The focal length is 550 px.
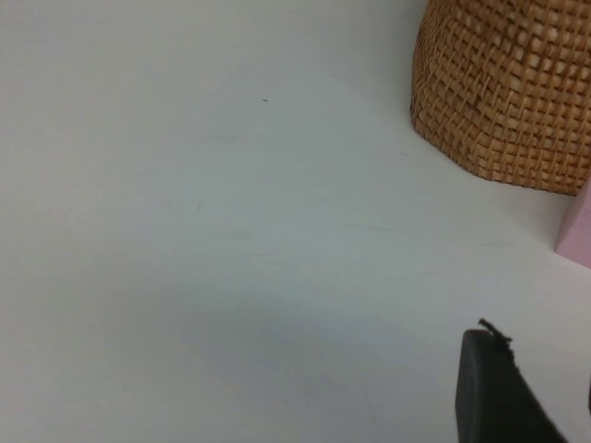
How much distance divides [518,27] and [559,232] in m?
0.11

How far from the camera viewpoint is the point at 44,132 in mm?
307

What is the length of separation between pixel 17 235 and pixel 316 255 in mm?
134

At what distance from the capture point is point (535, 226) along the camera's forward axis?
11.98 inches

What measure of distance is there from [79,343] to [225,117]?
0.16m

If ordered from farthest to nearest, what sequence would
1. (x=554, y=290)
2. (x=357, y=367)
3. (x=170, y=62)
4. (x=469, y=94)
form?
(x=170, y=62)
(x=469, y=94)
(x=554, y=290)
(x=357, y=367)

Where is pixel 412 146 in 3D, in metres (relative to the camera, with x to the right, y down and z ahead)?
(0.073, -0.047, 0.342)

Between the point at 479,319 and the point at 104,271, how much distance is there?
0.557 ft

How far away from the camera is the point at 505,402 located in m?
0.08

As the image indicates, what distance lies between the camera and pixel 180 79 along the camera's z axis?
360mm

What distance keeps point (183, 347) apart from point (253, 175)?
111 millimetres

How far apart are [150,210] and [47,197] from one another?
0.157ft

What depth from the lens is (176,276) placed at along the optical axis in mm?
250

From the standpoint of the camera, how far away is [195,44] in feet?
1.28

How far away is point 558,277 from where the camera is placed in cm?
27.9

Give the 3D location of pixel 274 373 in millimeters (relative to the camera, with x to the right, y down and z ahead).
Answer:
(-8, 61, 223)

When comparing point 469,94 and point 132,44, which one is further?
point 132,44

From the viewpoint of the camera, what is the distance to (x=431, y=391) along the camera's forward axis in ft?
0.74

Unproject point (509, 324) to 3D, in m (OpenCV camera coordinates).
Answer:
(0.100, 0.048, 0.253)

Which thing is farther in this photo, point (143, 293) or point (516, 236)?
point (516, 236)

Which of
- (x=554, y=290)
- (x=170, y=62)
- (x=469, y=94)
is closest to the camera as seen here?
(x=554, y=290)

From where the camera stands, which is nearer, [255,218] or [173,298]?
[173,298]

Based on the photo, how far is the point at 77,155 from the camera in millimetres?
298
